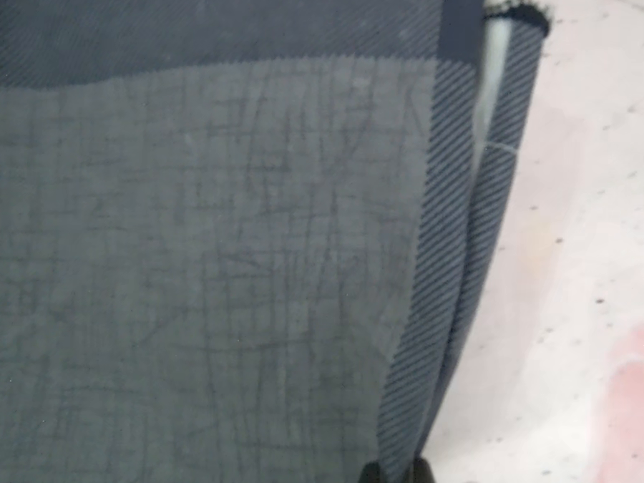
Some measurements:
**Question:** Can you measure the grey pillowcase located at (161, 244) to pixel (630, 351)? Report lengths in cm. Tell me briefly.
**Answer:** Somewhere around 12.8 cm.

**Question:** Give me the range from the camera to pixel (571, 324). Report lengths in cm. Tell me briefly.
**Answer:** Looks like 12.7 cm.

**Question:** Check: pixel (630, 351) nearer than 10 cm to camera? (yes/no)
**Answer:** No

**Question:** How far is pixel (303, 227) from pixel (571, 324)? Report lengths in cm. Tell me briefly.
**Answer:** approx 7.9 cm

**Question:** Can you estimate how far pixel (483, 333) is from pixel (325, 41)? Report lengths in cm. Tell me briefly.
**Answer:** Just about 8.2 cm.

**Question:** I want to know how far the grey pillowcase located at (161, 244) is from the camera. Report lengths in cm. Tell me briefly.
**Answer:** Close to 12.0 cm.

